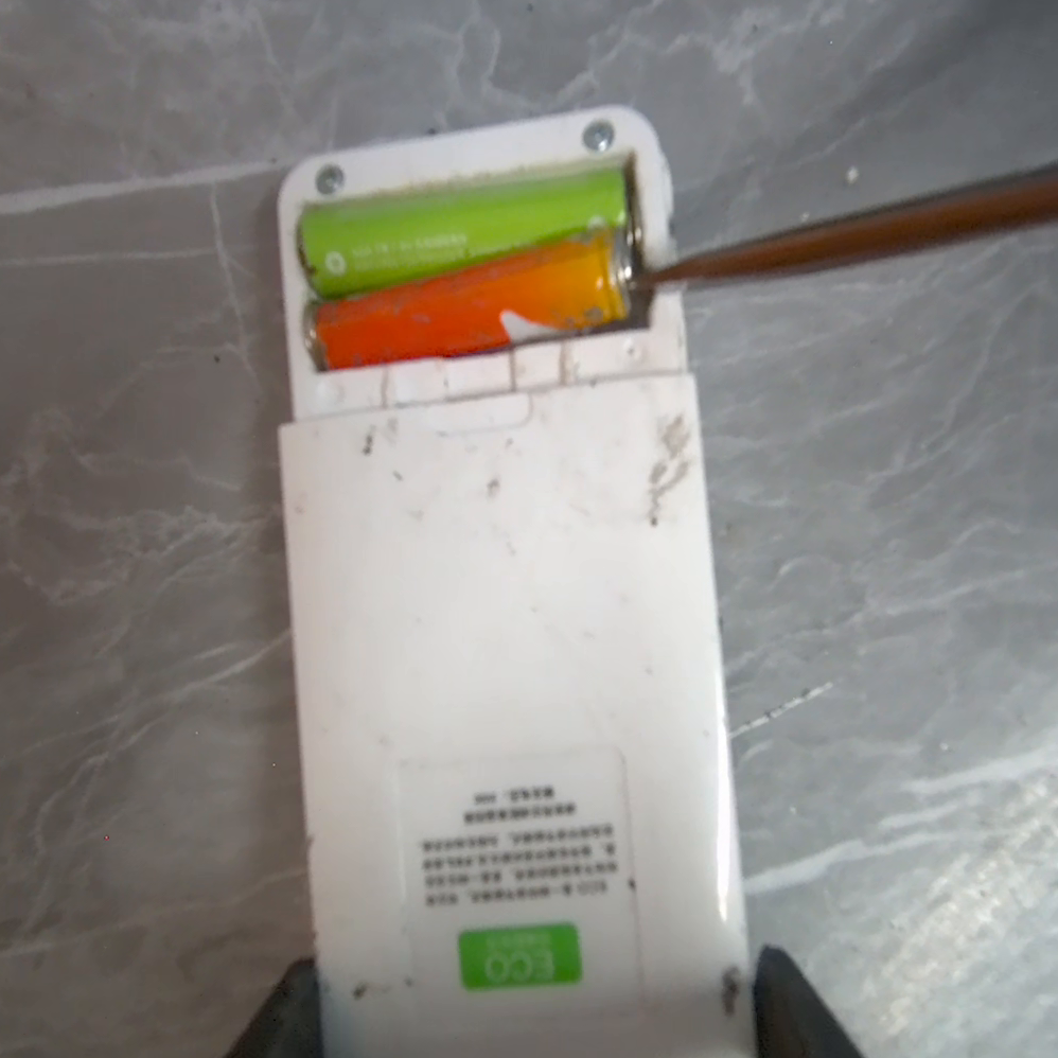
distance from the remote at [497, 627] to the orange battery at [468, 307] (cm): 4
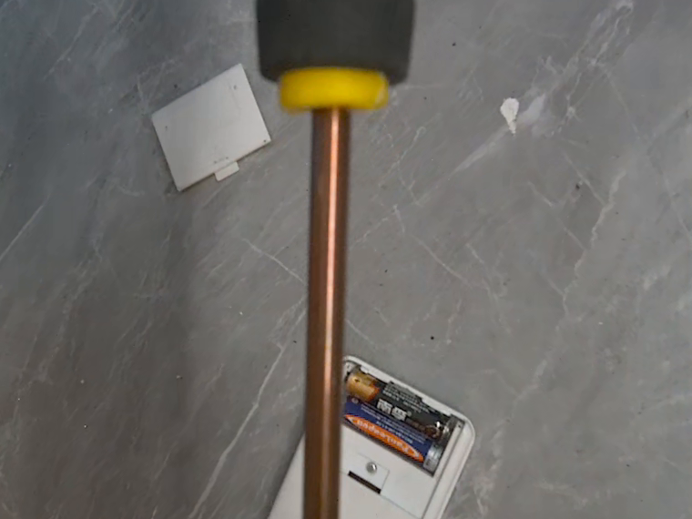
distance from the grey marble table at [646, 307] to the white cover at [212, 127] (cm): 19
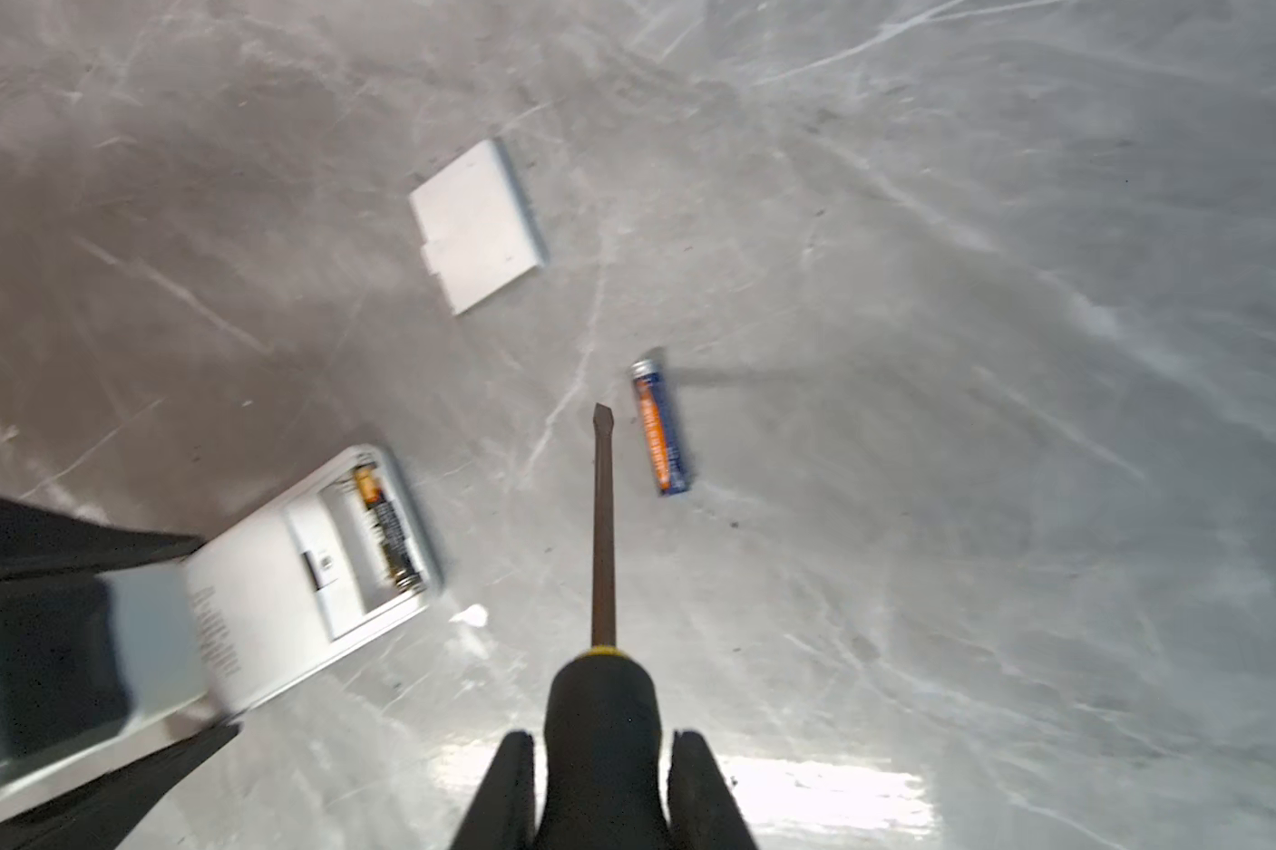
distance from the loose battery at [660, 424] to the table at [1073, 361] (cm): 12
